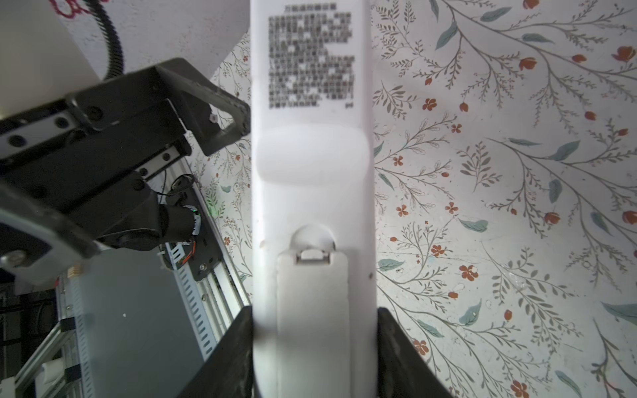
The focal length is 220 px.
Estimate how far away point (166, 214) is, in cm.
37.4
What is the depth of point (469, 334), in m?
0.237
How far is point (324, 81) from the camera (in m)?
0.082
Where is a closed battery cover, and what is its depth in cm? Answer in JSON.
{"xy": [312, 296], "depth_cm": 7.4}
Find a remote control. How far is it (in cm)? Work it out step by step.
Position in the image: (312, 165)
Edges: (251, 199), (373, 198)
Apparent size = √((373 - 251)² + (199 - 198)²) = 122 px
Real size ≈ 4.4 cm
Depth = focal length × real size / apparent size = 220 × 4.4 / 122 = 7.9 cm
